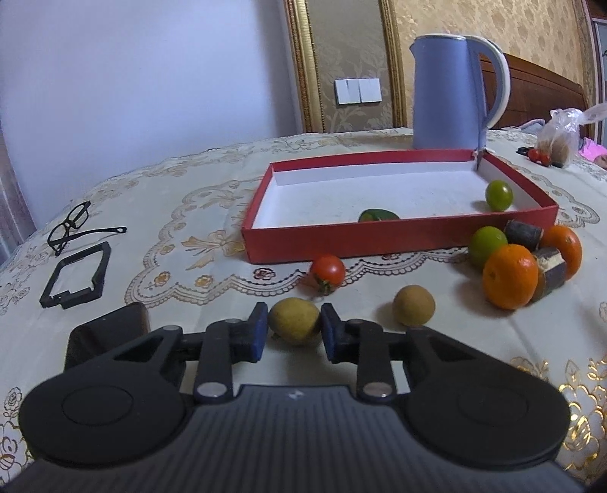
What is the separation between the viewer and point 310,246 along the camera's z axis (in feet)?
0.735

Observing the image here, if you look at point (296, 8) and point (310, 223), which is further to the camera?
point (296, 8)

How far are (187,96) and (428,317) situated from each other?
996 mm

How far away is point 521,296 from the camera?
136 mm

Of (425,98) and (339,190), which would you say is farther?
(425,98)

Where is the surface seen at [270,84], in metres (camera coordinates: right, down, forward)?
(-0.090, -0.552, 0.890)

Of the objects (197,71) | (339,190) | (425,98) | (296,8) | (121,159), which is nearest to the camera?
(339,190)

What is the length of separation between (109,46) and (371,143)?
3.206ft

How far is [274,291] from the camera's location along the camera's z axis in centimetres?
20.8

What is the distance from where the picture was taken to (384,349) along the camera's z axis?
80 mm

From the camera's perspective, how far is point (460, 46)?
336 mm

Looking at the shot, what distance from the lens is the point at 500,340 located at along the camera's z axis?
132 millimetres

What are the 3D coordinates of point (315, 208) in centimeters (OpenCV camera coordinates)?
(2.2, -3.6, 31.7)

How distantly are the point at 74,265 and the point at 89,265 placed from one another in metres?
0.034

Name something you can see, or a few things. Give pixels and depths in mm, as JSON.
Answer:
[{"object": "green tomato", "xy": [498, 194], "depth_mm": 245}, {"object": "dark green fruit", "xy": [377, 215], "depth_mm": 223}, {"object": "red tray", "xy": [379, 241], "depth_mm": 218}, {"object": "small yellow-brown fruit", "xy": [294, 321], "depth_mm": 142}, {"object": "blue kettle", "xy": [451, 90], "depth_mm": 380}, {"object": "red tomato", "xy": [327, 270], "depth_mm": 191}]

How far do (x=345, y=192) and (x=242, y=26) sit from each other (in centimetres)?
84.3

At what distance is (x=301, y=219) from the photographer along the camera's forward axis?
297 mm

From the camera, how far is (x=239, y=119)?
3.046ft
